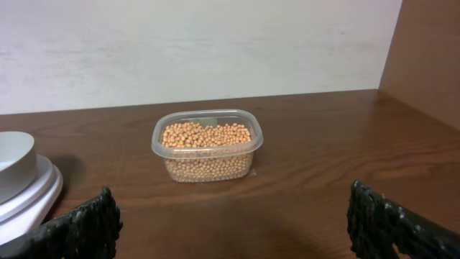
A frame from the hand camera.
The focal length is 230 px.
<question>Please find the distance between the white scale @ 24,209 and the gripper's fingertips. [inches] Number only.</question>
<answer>12.3</answer>
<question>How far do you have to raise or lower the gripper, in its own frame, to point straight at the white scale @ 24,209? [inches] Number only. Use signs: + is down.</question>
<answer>5.3</answer>
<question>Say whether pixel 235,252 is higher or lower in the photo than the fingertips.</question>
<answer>lower</answer>
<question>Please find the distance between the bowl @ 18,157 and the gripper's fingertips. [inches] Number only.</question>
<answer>12.0</answer>
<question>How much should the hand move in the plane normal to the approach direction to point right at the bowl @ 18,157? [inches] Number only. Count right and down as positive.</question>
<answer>(-9.8, 2.9)</answer>
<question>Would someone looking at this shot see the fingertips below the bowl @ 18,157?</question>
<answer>yes</answer>
